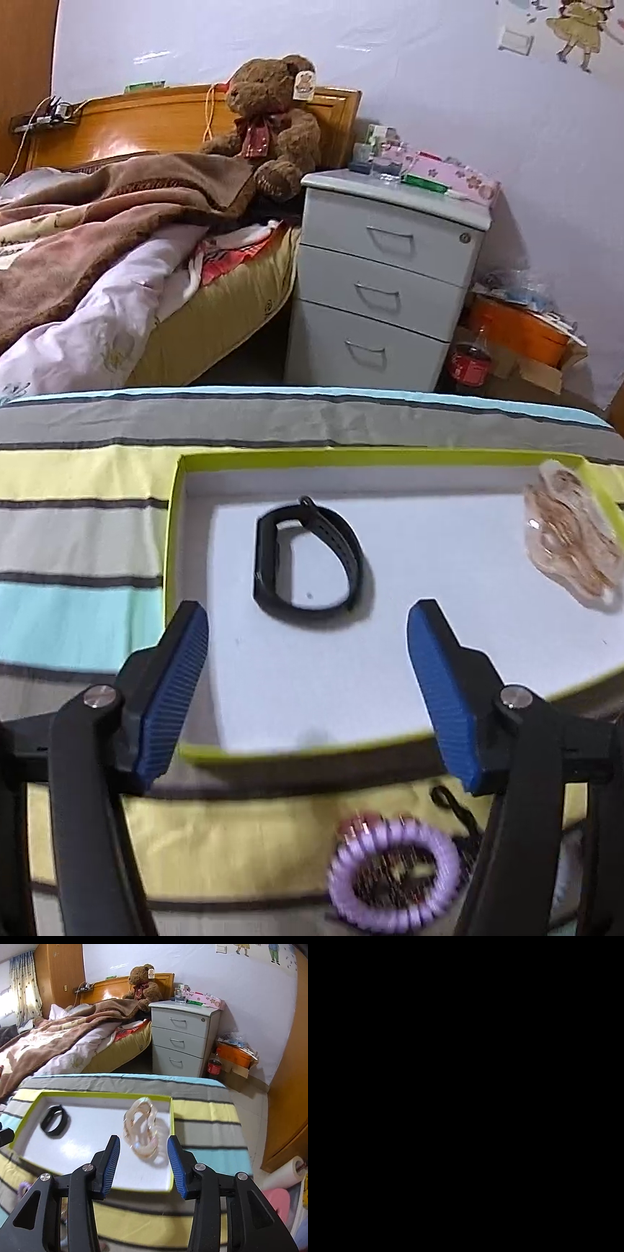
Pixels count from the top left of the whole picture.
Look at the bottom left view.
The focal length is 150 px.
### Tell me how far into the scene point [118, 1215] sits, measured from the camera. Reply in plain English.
13.6 cm or so.

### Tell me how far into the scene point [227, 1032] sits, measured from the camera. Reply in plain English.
104.2 cm or so.

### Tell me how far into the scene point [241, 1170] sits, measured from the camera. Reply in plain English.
17.7 cm or so.

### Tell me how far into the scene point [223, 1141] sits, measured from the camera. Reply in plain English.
21.8 cm or so.

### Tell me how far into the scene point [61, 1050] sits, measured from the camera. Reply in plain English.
61.9 cm or so.

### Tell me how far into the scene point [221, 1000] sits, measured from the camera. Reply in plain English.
81.7 cm or so.

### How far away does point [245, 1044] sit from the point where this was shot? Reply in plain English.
It's 97.1 cm away.

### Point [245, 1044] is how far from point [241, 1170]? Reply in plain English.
approx 115.0 cm

